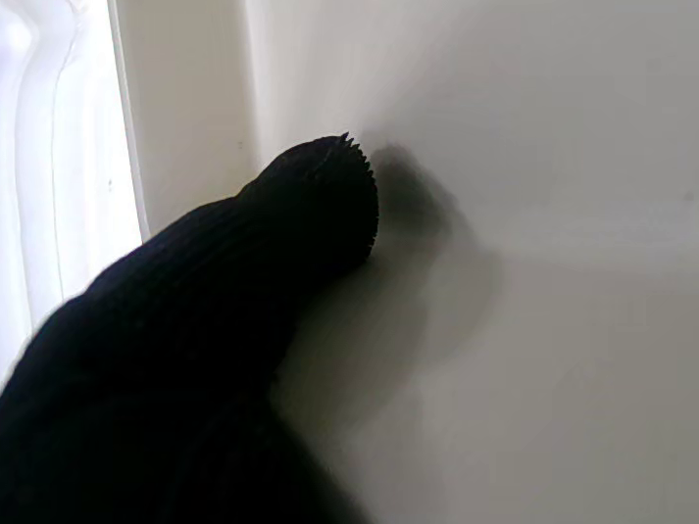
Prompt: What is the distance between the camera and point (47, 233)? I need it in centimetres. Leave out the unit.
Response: 53.1

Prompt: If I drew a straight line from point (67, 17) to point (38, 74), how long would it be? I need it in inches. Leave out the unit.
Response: 2.9

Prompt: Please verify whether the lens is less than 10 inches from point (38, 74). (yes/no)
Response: No

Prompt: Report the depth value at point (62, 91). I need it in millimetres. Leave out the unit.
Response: 568

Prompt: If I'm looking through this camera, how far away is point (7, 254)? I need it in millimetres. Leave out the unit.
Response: 593

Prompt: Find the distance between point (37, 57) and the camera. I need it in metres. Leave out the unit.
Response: 0.624

